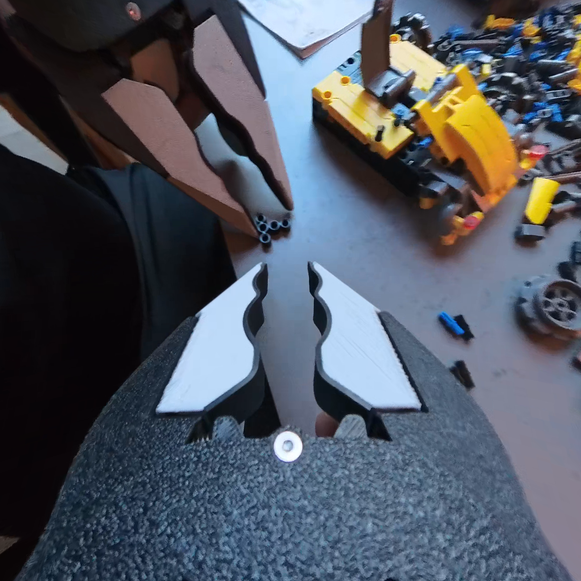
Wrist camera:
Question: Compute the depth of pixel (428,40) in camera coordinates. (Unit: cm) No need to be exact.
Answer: It's about 17 cm away.

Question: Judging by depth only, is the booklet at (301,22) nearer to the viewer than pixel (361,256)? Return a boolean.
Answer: False

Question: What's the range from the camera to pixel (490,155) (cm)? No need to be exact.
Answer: It's roughly 14 cm from the lens.

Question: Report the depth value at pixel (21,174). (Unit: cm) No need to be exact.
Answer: About 19 cm from the camera.

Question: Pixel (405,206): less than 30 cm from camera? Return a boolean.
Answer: True

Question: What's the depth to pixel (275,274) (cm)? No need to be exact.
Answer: Somewhere near 17 cm.

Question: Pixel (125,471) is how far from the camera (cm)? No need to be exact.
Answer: Estimated at 5 cm.

